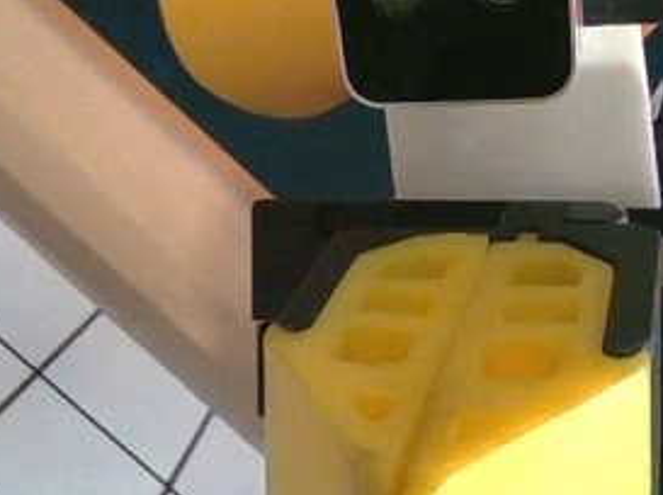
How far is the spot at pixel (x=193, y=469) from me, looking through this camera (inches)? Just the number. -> 23.4
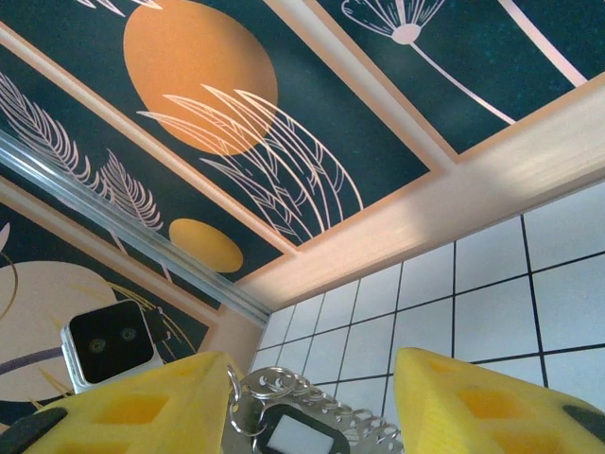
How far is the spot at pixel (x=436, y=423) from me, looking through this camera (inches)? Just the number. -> 2.6
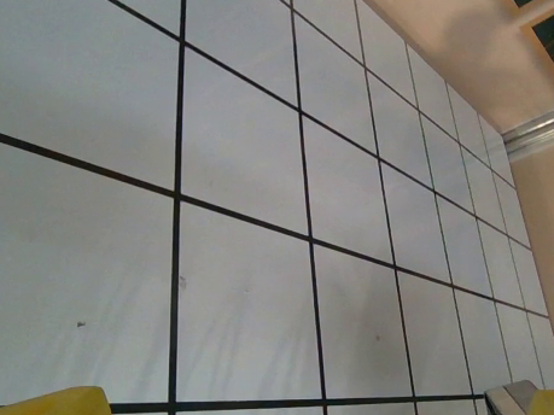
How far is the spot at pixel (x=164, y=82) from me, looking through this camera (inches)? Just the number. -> 10.5
